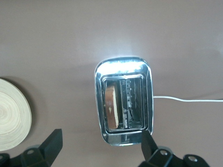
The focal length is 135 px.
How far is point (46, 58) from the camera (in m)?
0.529
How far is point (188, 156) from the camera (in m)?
0.098
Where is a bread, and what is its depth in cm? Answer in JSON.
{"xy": [112, 108], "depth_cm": 31.9}
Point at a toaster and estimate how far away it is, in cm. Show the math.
Pixel: (124, 68)
Edges: (121, 56), (127, 145)
Size in pixels = √((127 - 121)² + (145 - 56)²) = 89 px
Actual size ≈ 25.1 cm
Depth = focal length × actual size / size in pixels = 135 × 25.1 / 89 = 38.1 cm
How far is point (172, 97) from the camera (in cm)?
55.1
